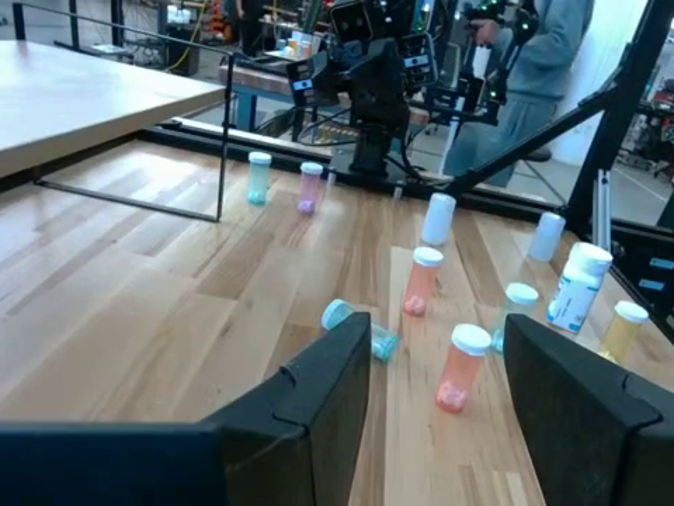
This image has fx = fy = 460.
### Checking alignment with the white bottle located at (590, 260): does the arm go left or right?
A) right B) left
A) right

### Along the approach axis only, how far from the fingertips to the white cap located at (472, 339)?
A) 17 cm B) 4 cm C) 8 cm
A) 17 cm

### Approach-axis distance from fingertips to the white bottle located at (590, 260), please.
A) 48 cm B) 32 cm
B) 32 cm

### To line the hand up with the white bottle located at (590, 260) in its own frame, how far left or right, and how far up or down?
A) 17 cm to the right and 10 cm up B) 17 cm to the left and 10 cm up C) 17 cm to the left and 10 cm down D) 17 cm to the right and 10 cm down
D) 17 cm to the right and 10 cm down

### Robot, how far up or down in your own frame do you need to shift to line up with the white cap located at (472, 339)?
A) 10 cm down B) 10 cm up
A) 10 cm down

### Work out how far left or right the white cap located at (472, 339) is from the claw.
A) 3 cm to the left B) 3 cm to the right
B) 3 cm to the right

